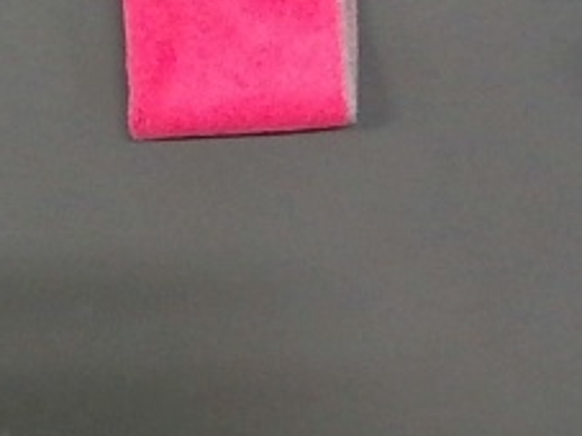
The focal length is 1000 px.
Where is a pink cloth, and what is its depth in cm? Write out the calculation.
Pixel: (237, 21)
Opposite edges: (124, 24), (357, 10)
Size in the image = sqrt((357 - 124)^2 + (24 - 10)^2) = 233 px
Physical size ≈ 12.1 cm
Depth = focal length * physical size / size in the image = 1000 * 12.1 / 233 = 51.9 cm
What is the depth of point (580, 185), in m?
0.545
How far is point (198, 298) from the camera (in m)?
0.559
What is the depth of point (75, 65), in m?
0.540
